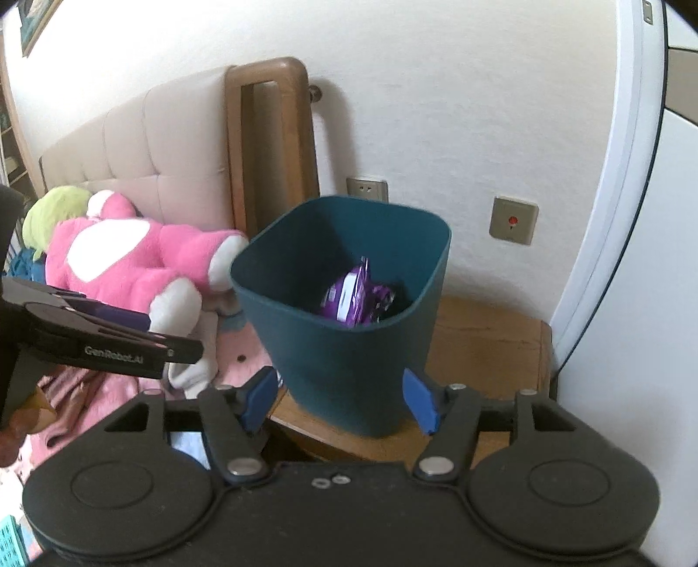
closer to camera (the spot at (345, 103) vs the spot at (403, 215)):
the spot at (403, 215)
the spot at (106, 274) camera distance:
50.6 centimeters
foreground pick, the spot at (295, 196) vs the spot at (472, 53):
the spot at (472, 53)
range the spot at (345, 103) to the spot at (295, 196):
18.7 centimeters
